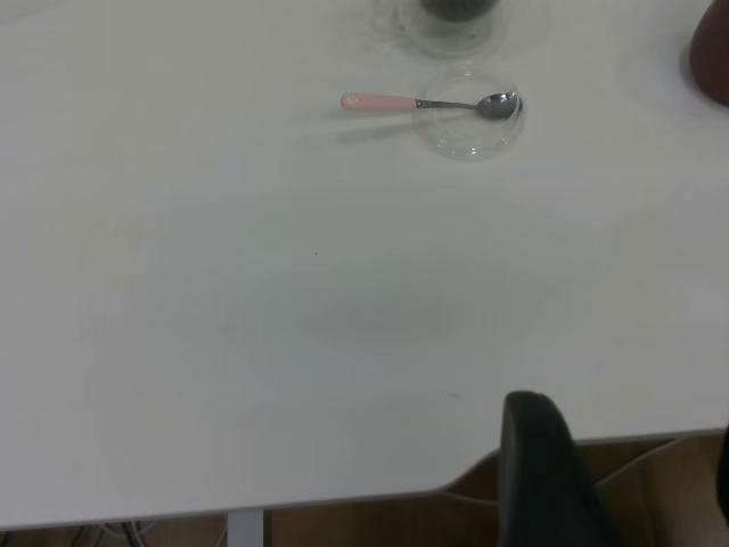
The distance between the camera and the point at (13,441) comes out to 475 millimetres.
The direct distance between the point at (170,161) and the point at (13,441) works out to 236 millimetres.
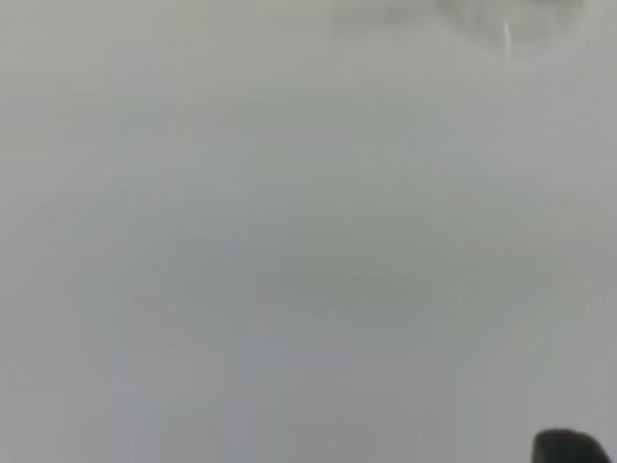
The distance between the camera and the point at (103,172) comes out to 521 millimetres.
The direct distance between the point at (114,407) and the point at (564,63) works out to 310 millimetres.
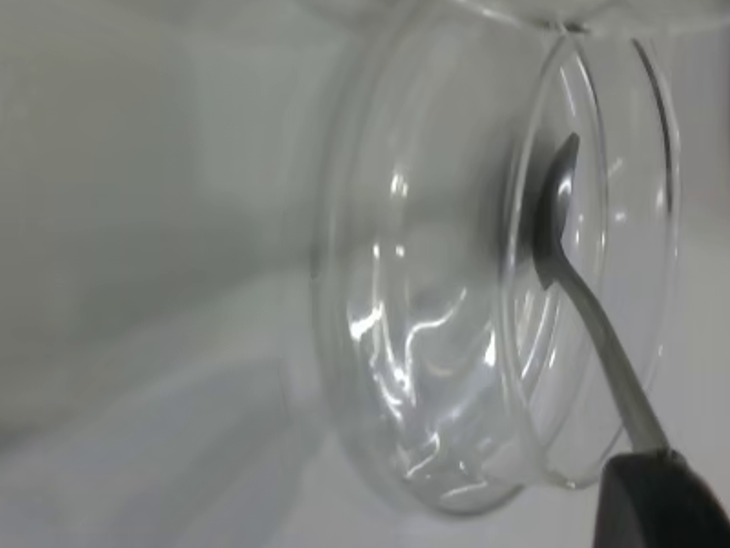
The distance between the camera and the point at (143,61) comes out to 128 millimetres.
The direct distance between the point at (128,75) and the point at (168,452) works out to 47 millimetres.
